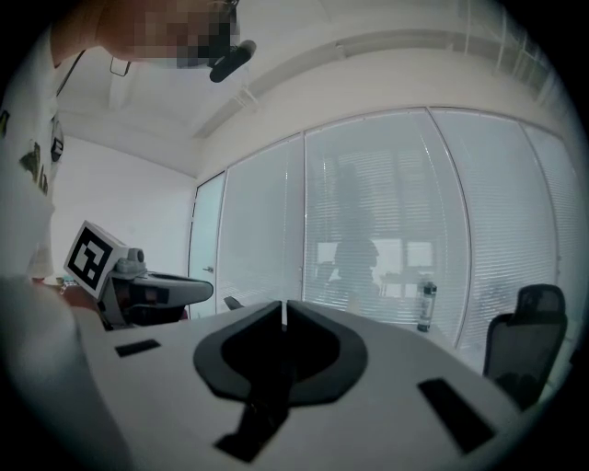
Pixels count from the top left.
Distance from camera to point 213,131 minus distance to point 312,220: what is it? In m, please. Round it.

1.1 m

Is it the case that point 182,150 is closer to the camera than point 280,174? Write 1 for yes and 0 for no.

0

Is it point 252,217 or point 212,304 that's farther from the camera?

Point 212,304

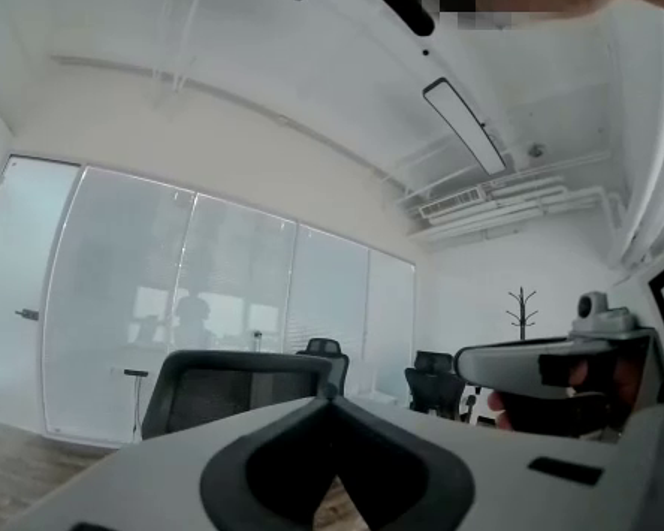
Is it the case that point 123,314 is closer to the camera than point 249,106? Write 1 for yes and 0 for no.

1

Is it point 323,275 or point 205,301 that's farther from the camera?

Point 323,275

